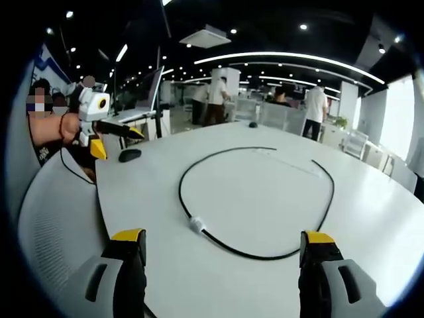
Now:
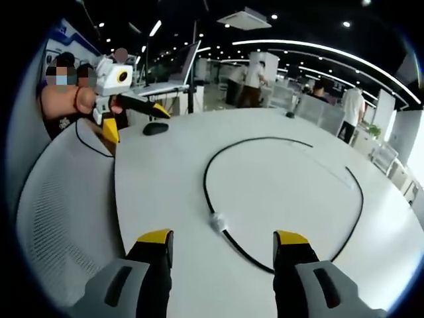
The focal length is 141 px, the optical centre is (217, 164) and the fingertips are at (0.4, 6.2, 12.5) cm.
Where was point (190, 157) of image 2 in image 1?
[164, 175]
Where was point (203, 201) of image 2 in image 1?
[180, 209]
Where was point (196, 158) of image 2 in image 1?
[169, 175]
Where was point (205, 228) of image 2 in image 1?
[185, 231]
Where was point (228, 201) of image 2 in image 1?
[203, 207]
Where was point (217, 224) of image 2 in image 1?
[196, 226]
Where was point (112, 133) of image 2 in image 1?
[100, 151]
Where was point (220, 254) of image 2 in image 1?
[202, 250]
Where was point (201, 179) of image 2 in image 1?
[176, 192]
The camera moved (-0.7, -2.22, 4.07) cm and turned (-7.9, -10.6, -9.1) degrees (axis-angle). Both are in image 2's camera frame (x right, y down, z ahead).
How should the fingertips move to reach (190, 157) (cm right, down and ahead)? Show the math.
In image 1: (164, 175)
Lens distortion: small
Without the rotation = (164, 175) rotated by (7.9, 10.6, 9.1) degrees = (192, 149)
Shift in y = 149 − 157 = -8 px, too small to triangulate
Depth by eye ≈ 36.5 cm
Right of the camera ≈ -7.1 cm
Down from the camera ≈ -2.0 cm
Offset = (right, down, depth) − fingertips = (-7.1, -2.0, 36.5) − (0.4, 6.2, 12.5) = (-7.5, -8.2, 24.0) cm
Would closing now pinch that exact spot? no
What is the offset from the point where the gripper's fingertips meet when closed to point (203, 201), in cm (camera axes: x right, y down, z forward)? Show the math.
In image 1: (180, 209)
Lens distortion: too large to triangulate
Depth by eye ≈ 25.3 cm
Right of the camera ≈ -2.7 cm
Down from the camera ≈ 6.8 cm
Offset = (right, down, depth) − fingertips = (-2.7, 6.8, 25.3) − (0.4, 6.2, 12.5) = (-3.1, 0.6, 12.8) cm
Would closing now pinch that exact spot? no
